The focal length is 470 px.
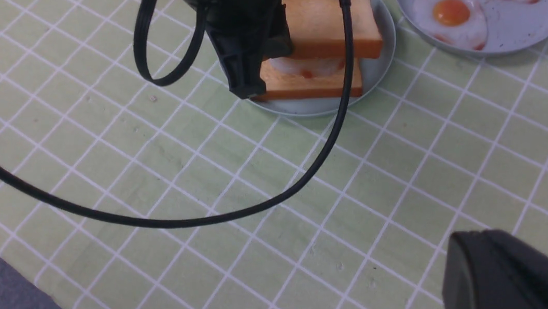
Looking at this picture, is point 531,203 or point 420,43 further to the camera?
point 420,43

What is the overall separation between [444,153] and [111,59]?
0.375 meters

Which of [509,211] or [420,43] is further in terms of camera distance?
[420,43]

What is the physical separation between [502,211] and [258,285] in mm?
228

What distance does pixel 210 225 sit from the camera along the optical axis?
0.440 meters

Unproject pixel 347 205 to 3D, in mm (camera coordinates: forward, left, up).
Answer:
(437, -69, -48)

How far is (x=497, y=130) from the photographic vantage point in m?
0.449

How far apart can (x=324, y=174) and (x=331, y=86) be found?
89 millimetres

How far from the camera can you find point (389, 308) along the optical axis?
39.5 centimetres

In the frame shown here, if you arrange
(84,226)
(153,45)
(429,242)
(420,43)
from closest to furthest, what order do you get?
(429,242), (84,226), (420,43), (153,45)

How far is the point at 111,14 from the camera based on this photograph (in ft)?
1.869

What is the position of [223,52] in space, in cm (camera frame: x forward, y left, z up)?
(34.7, 3.7, 7.5)

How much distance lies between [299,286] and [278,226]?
0.189 ft

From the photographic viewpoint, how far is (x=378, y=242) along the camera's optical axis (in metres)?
0.419

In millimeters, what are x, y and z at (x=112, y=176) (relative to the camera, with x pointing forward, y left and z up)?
(478, 162, -22)

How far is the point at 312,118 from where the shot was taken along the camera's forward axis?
47.9 centimetres

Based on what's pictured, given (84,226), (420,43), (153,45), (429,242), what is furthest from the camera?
(153,45)

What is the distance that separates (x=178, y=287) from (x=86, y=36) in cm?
31.9

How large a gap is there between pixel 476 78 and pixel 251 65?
0.845 ft

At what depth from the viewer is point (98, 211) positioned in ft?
1.432

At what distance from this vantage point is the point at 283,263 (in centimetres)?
42.1

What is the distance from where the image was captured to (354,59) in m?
0.483

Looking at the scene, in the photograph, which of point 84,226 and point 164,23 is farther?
point 164,23
